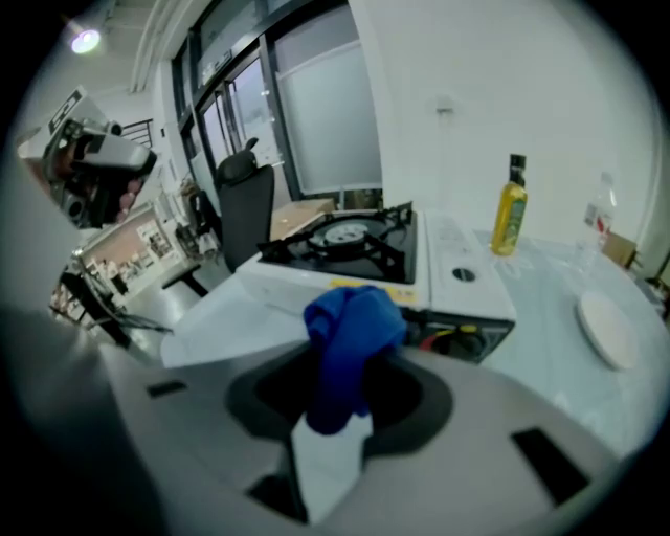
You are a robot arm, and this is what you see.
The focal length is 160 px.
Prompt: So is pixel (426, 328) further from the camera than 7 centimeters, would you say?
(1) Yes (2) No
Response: 1

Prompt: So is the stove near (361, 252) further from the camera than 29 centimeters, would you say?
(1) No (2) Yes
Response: 1

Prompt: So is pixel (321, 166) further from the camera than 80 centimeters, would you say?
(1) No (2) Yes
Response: 2

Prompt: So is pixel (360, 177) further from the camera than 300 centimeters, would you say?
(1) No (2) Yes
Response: 1

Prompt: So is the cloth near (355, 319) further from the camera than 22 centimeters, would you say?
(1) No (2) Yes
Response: 1

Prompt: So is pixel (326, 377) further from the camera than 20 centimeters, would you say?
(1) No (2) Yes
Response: 1

